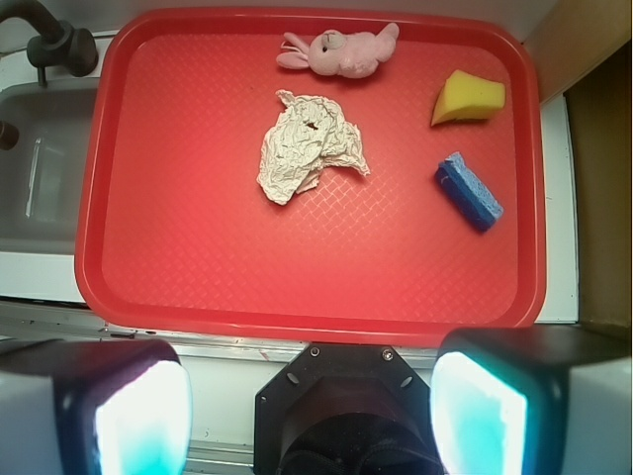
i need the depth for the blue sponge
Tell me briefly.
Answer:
Roughly 26.1 centimeters from the viewpoint.
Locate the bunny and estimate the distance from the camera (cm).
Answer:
column 342, row 51, 27.2 centimeters
